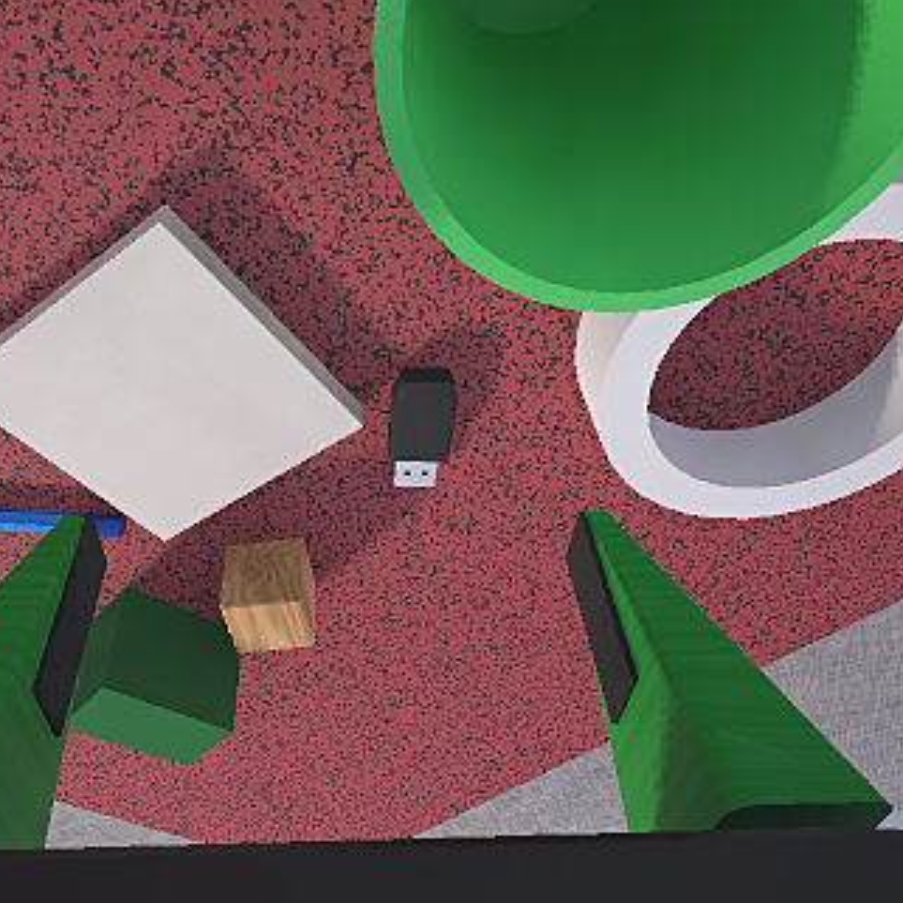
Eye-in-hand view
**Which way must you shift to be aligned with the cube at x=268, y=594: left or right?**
left

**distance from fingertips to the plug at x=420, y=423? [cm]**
9.9

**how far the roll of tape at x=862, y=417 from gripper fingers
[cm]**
17.2

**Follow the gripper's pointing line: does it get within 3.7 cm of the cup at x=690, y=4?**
No

